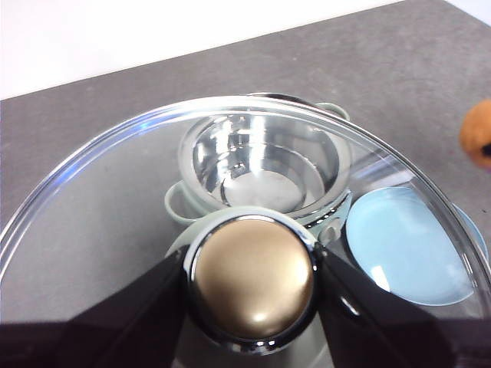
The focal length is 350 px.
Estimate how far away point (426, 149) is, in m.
0.66
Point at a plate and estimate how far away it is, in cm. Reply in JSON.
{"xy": [403, 245], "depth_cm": 52.1}
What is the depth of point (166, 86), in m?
0.78
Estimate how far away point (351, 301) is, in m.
0.09
